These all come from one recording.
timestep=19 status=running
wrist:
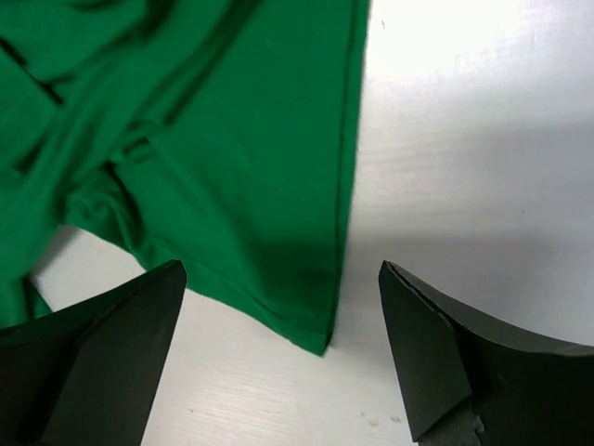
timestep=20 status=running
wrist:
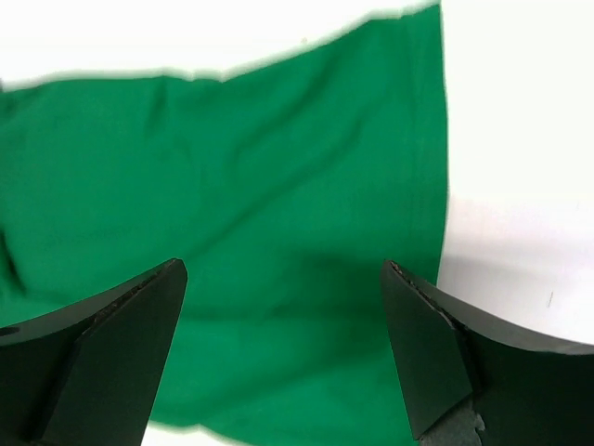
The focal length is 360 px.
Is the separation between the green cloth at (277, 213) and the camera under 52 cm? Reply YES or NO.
YES
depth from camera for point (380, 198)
about 22.7 cm
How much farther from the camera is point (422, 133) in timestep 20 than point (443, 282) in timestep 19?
4.0 cm
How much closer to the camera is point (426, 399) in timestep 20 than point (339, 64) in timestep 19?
5.9 cm
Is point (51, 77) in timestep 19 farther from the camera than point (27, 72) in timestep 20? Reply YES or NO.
NO
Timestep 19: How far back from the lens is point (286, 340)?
about 22.7 cm
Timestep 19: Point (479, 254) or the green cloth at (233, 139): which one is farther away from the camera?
the green cloth at (233, 139)
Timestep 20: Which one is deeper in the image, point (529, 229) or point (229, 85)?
point (229, 85)
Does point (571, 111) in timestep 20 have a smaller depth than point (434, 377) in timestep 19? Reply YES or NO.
NO
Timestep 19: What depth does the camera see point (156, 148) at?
about 21.1 cm
